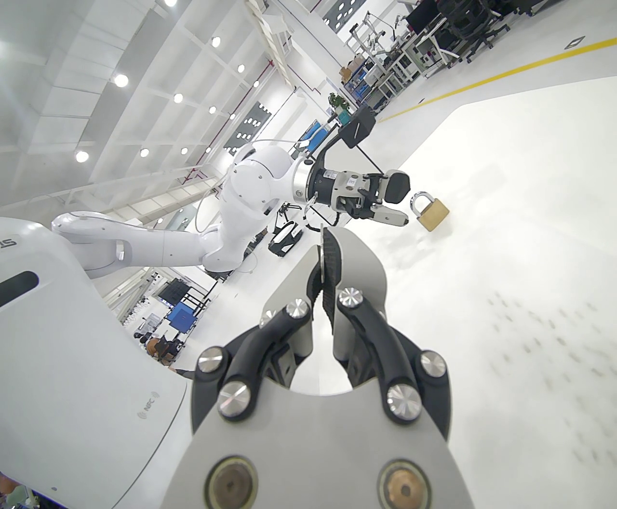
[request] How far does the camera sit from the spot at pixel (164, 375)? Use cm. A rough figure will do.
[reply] 35
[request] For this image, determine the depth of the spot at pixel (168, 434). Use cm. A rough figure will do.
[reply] 28
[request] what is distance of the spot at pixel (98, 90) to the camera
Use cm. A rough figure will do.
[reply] 286
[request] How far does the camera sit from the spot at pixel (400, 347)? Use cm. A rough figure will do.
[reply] 7
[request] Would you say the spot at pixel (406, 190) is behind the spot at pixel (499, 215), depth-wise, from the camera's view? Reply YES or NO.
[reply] YES
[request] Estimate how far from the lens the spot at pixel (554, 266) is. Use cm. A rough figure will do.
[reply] 20
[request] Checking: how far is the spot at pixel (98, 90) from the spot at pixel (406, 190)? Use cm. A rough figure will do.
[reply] 448
